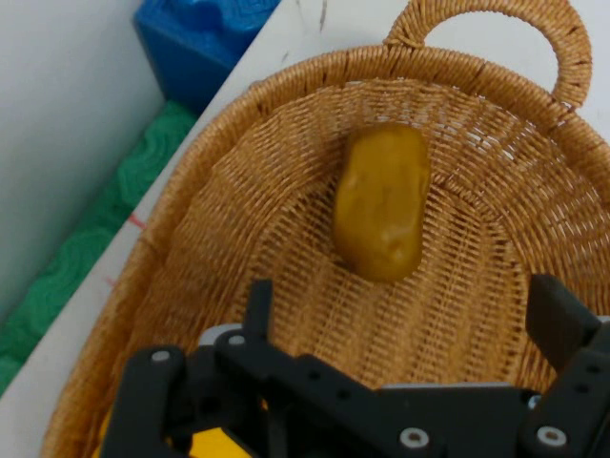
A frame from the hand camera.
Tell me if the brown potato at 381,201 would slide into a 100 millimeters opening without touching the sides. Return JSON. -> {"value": true}
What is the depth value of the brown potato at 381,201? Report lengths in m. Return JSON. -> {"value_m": 0.316}
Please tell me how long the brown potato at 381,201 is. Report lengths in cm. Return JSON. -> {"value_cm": 9.2}
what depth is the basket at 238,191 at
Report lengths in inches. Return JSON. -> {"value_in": 13.7}
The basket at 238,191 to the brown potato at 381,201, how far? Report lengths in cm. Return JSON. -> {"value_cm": 8.8}
